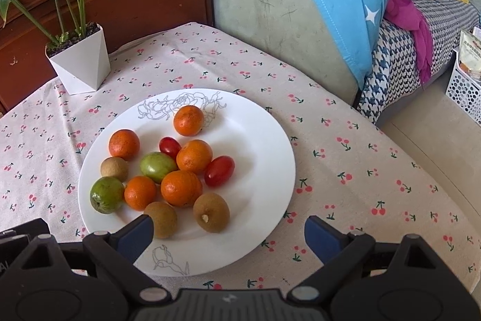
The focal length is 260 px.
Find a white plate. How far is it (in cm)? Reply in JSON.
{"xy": [239, 128], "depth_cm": 26.2}
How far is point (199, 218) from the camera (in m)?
0.19
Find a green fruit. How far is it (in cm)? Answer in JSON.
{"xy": [108, 191], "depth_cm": 19.3}
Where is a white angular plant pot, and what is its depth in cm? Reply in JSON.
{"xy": [80, 66], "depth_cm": 30.3}
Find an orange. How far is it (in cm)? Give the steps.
Location: (181, 186)
Endpoints: (161, 188), (202, 188)
Size in the image = 202 - 161 = 41 px
Physical size ≈ 3.3 cm
Distance from the camera = focal length * physical size / size in the image = 260 * 3.3 / 41 = 20.9 cm
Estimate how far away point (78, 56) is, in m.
0.29
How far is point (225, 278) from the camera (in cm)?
18.2
